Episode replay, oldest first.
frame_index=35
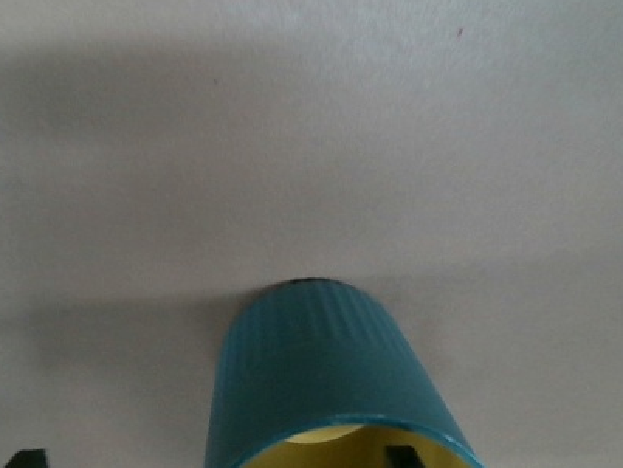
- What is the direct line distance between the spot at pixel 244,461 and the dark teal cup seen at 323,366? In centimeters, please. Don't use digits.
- four centimetres
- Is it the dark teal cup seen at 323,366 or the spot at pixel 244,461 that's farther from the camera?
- the dark teal cup seen at 323,366
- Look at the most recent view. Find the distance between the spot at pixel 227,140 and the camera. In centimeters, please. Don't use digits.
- twenty-one centimetres
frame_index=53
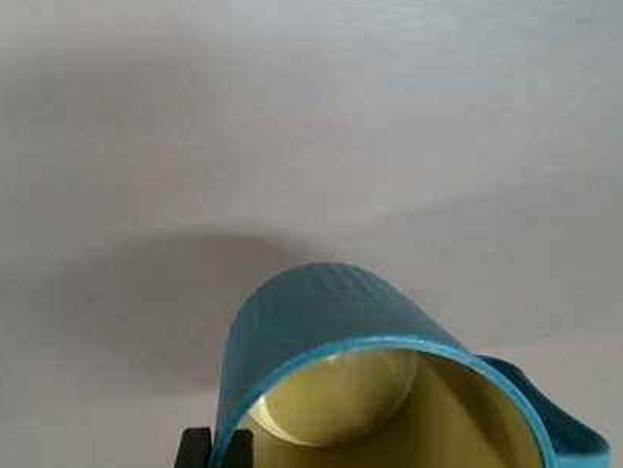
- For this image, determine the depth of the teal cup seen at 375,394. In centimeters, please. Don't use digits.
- twenty-four centimetres
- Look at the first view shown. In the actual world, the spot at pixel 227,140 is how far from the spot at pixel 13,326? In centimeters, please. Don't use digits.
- eleven centimetres
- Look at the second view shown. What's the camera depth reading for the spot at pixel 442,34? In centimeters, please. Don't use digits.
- twenty-six centimetres
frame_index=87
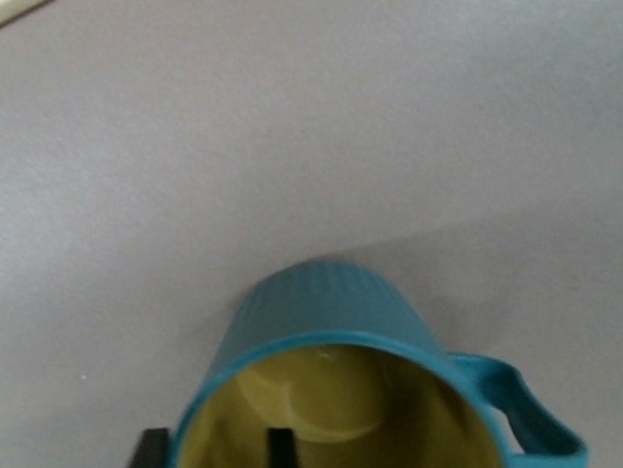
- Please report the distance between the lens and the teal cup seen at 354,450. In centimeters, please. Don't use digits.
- twenty-one centimetres
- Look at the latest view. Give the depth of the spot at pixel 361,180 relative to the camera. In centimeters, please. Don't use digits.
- twenty-two centimetres
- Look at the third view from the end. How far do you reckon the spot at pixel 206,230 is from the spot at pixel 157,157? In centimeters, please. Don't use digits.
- three centimetres
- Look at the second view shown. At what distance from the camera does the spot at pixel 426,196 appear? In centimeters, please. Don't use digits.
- twenty-eight centimetres
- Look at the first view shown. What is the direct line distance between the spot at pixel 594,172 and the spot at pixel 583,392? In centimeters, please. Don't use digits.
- nine centimetres
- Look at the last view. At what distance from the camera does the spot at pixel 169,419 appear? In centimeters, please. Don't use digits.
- twenty-five centimetres
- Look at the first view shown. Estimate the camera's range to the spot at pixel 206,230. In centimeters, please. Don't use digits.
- twenty-two centimetres
